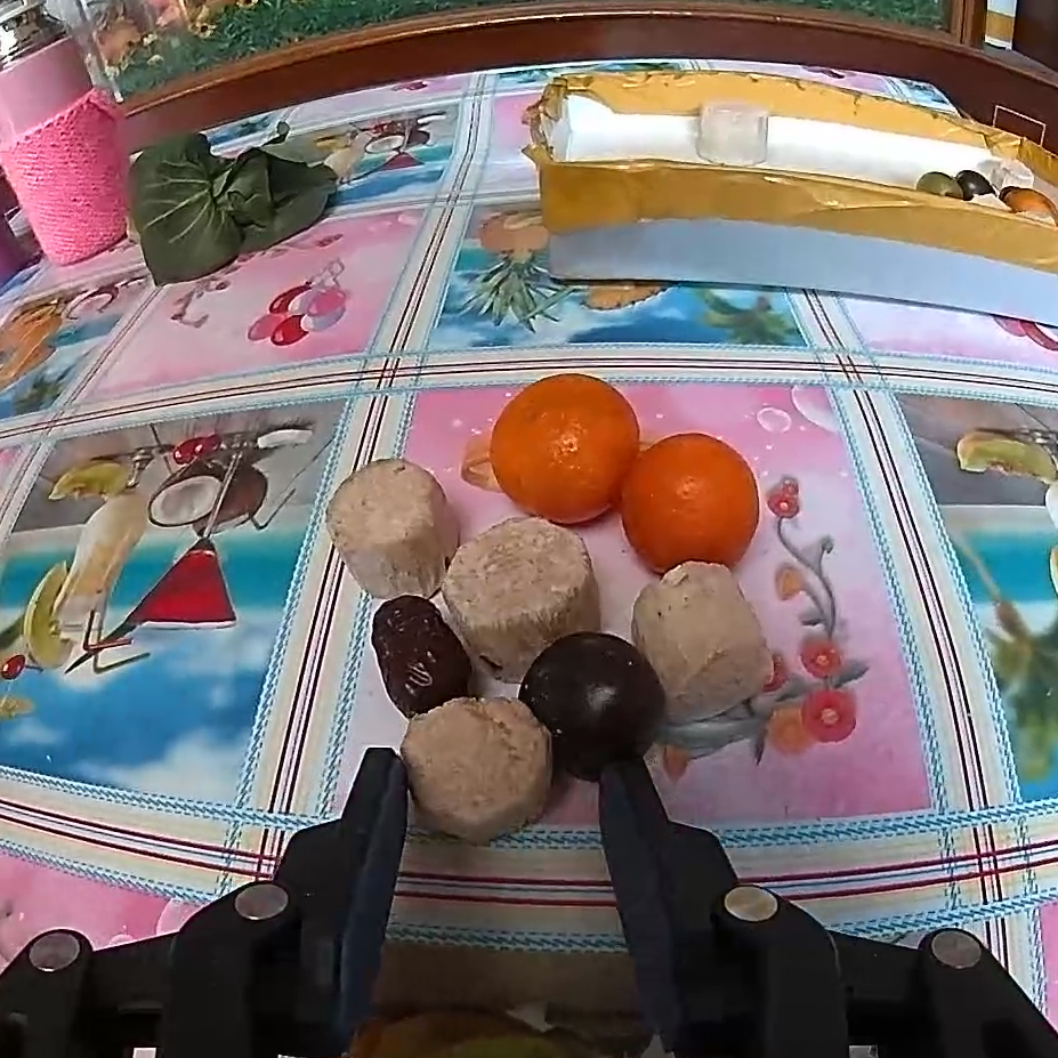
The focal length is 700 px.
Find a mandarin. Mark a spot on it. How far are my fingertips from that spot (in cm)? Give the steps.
Where the fingertips would meet: pixel (501, 778), depth ≈ 12.9 cm
Mandarin: pixel (566, 438), depth ≈ 15.1 cm
Ahead = object depth - fingertip depth = 15.1 - 12.9 = 2.2 cm
Right of the fingertips ≈ 1.4 cm
Down from the fingertips ≈ -6.9 cm
Straight-line distance = sqrt(ahead^2 + right^2 + down^2) = sqrt(2.2^2 + 1.4^2 + (-6.9)^2) = 7.4 cm
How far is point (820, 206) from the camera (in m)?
0.185
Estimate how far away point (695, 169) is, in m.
0.184
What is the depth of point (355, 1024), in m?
0.068
